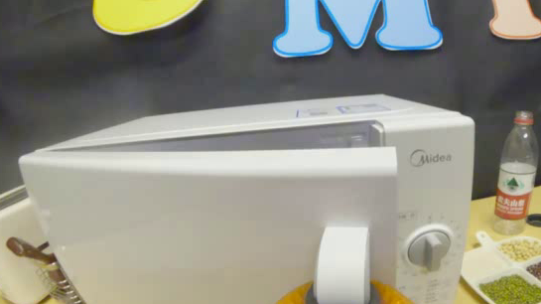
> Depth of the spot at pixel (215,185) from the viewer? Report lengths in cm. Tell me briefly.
Close to 14.7 cm.
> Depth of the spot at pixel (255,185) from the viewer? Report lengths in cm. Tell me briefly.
Close to 14.3 cm.
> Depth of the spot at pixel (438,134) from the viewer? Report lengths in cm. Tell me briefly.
Close to 21.2 cm.
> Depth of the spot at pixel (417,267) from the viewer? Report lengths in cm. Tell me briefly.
Close to 25.0 cm.
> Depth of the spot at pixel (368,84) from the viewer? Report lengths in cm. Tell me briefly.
Close to 59.2 cm.
